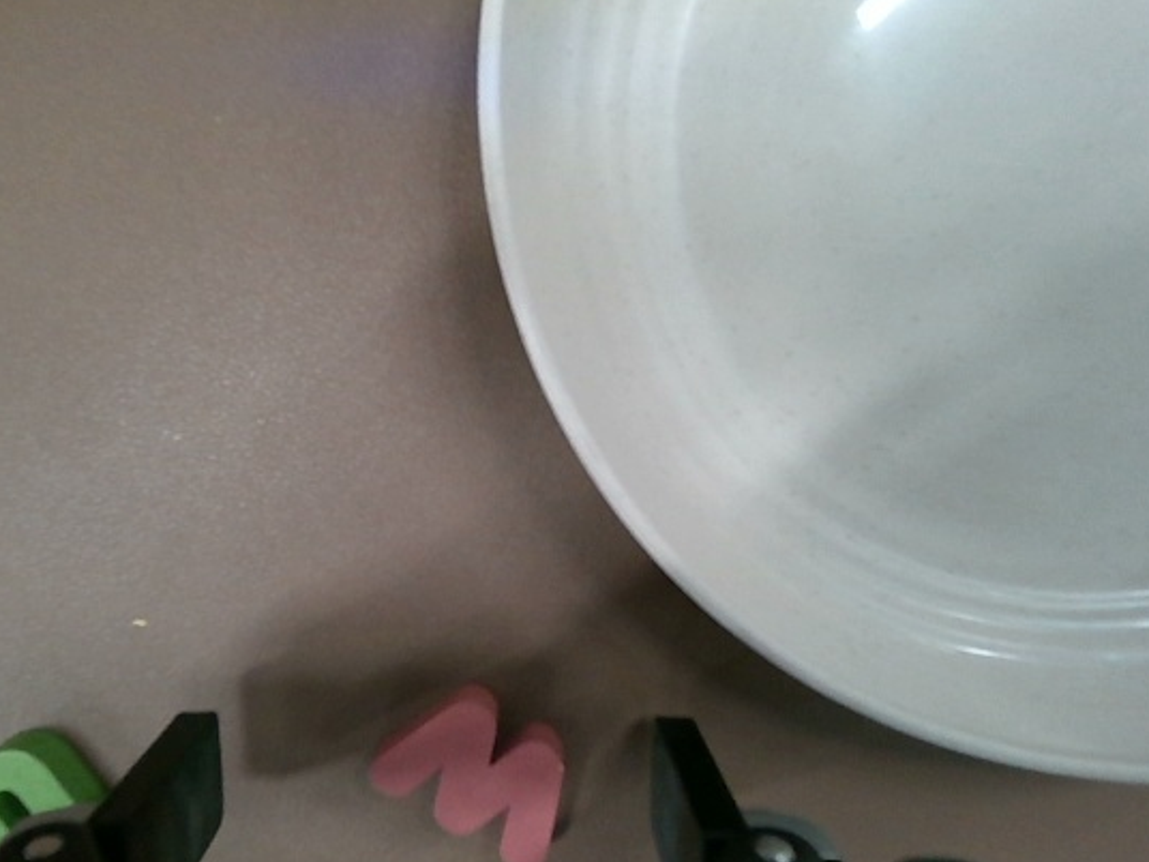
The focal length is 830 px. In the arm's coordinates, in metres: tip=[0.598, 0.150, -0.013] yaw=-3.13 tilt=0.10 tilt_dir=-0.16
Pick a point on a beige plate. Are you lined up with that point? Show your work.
Beige plate: at (837, 290)
Spot straight below the gripper: (443, 745)
Error right in the picture ≈ 0.068 m
Error up in the picture ≈ 0.086 m
Picture right, in the arm's axes = (cos(yaw), sin(yaw)) = (cos(-3.13), sin(-3.13)) = (-1.000, -0.012)
Picture up, in the arm's axes = (-sin(yaw), cos(yaw)) = (0.012, -1.000)
Move = error right × picture right + error up × picture up = 0.068 × (-1.000, -0.012) + 0.086 × (0.012, -1.000) = (-0.067, -0.087) m
New position = tip + move = (0.598, 0.150) + (-0.067, -0.087) = (0.531, 0.063) m
Distance to move = √((-0.067)² + (-0.087)²) = 0.110 m
Lined up (within 0.02 m)? 0.110 ≥ 0.02, so no
